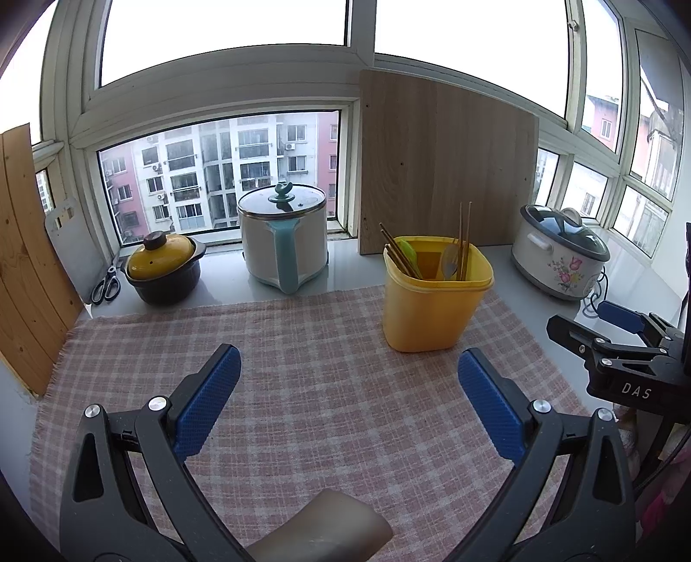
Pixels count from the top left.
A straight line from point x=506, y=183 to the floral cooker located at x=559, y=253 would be 10.7 inches long.
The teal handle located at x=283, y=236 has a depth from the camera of 15.8 inches.
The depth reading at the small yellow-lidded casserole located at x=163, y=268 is 15.5 inches.
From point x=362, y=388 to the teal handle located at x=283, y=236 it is 9.9 inches.
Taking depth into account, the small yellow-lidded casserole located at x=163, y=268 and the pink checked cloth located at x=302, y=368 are 11.9 inches apart.
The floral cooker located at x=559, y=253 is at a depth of 17.2 inches.
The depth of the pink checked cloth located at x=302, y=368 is 14.0 inches.
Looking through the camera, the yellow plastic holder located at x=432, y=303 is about 12.2 inches away.
